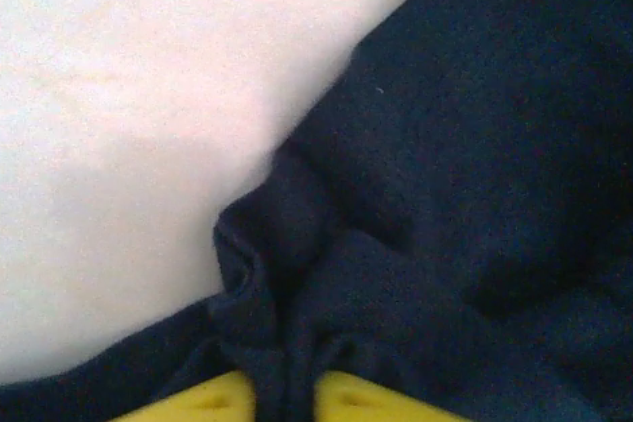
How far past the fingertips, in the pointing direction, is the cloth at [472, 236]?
Approx. 2.2cm.

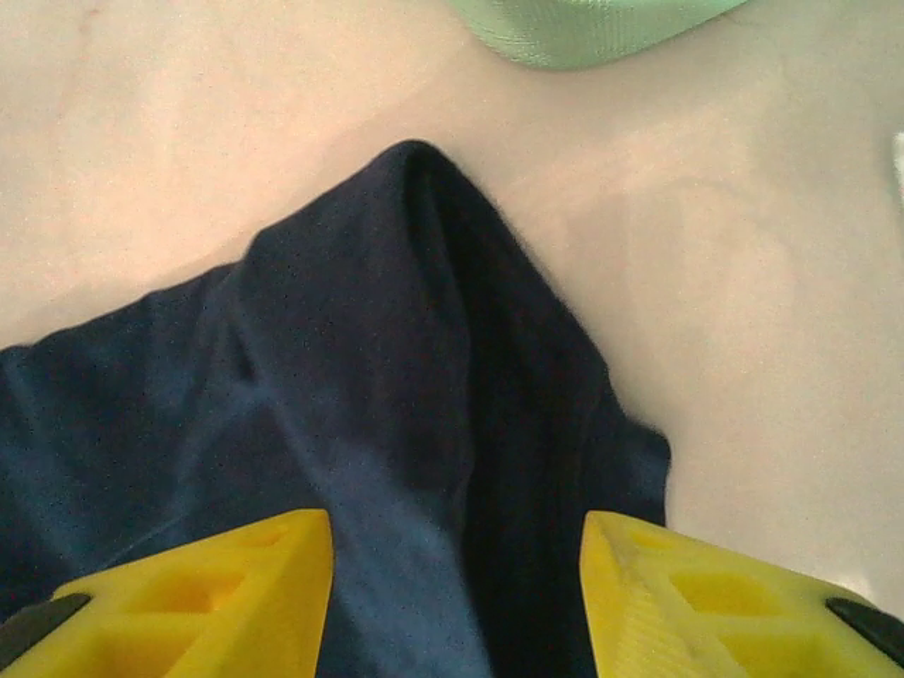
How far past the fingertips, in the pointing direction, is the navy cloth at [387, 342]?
Approx. 4.5cm.

